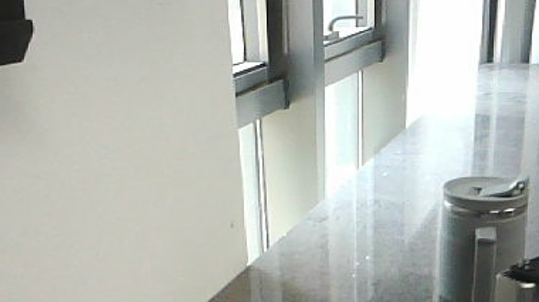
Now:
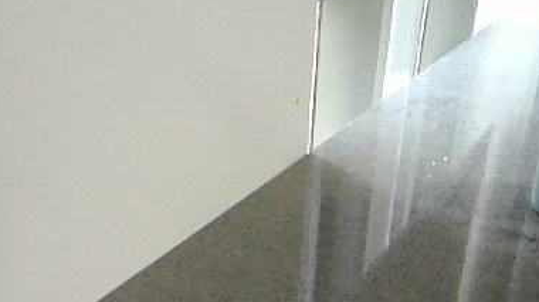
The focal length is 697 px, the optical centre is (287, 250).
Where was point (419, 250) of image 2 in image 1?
out of view
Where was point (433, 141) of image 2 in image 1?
[357, 242]
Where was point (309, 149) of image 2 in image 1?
[250, 262]
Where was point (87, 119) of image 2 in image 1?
[48, 275]
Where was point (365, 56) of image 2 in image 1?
[306, 160]
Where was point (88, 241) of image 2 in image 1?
out of view
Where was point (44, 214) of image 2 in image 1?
out of view
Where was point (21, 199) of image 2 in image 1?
out of view
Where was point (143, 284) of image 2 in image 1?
out of view
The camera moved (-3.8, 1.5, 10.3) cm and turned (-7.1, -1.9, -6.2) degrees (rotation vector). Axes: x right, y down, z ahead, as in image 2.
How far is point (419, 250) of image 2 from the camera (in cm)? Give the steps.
Same point in image 1: out of view, so can't triangulate
Depth by eye ≈ 57.9 cm
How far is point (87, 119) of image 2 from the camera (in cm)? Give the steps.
Same point in image 1: (48, 275)
Lens distortion: small
Without the rotation = (48, 275) rotated by (7.1, 1.9, 6.2) degrees = (76, 164)
Parallax in y = 164 − 119 = 45 px
Pixels from centre = 164 − 250 = -86 px
Depth = (focal length × move down − pixels from centre × move ahead) / parallax = (697 × 1.5 − (-86) × 10.3) / 45 = (1045.5 − (-885.8)) / 45 = 1931.3 / 45 = 42.9 cm
